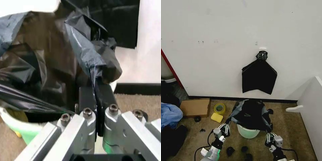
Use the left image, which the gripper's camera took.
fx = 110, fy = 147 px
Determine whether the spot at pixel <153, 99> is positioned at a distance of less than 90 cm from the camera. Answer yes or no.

yes

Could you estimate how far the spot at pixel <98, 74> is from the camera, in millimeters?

117 mm

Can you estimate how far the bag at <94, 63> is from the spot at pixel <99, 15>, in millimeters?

375 mm

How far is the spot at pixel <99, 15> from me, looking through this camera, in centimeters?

43.7 cm

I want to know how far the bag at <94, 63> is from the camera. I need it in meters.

0.115 m

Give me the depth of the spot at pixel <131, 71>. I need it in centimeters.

51.9 cm

